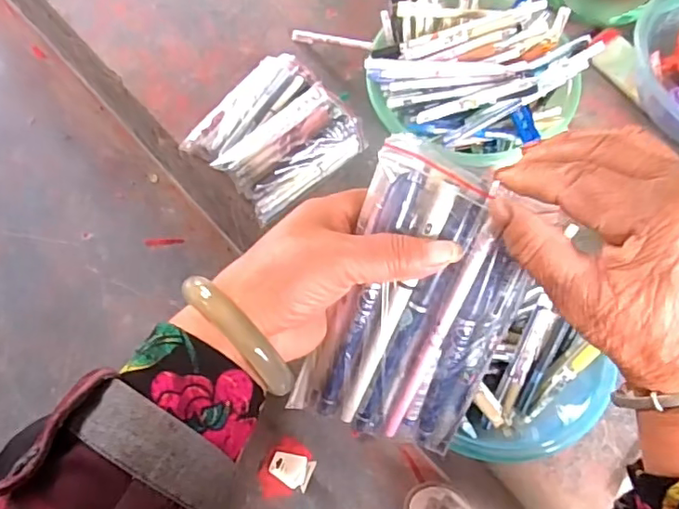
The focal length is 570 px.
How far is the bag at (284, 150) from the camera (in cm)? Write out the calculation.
Opposite edges: (238, 191), (334, 95)
Physical size ≈ 16.3 cm
Apparent size = sqrt((334 - 238)^2 + (191 - 95)^2) = 136 px
Depth = focal length * physical size / apparent size = 570 * 16.3 / 136 = 68.3 cm
